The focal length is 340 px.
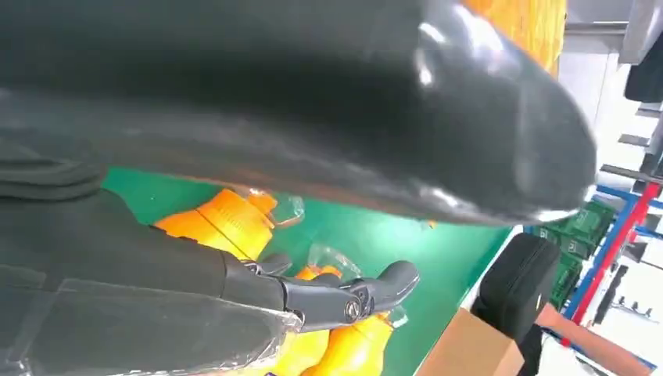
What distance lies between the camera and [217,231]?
0.215 m

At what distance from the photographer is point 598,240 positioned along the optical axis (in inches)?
96.74

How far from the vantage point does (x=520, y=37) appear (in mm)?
469

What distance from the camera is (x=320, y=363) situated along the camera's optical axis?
0.387m

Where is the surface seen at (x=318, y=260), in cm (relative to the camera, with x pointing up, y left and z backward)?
(-7.0, 1.4, -33.9)

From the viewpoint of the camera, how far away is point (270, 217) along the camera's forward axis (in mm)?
242

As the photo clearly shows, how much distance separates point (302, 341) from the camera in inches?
11.43

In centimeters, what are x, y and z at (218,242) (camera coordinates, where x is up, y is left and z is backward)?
(-3.3, 7.2, -21.3)

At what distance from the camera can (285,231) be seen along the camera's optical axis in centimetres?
31.7

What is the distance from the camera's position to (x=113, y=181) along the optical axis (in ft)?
0.695

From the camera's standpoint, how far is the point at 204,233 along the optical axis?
0.213 m
